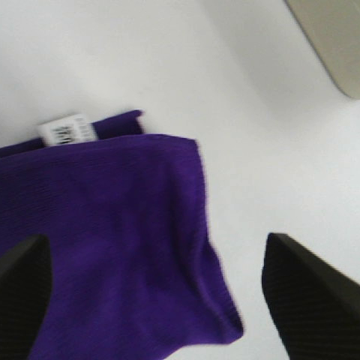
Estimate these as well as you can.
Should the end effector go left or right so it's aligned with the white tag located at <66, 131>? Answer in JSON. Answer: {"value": "left"}
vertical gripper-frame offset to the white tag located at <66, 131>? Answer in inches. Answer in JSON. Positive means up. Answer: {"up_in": 0.6}
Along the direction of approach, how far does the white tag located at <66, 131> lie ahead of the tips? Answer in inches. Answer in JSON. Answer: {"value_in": 3.9}
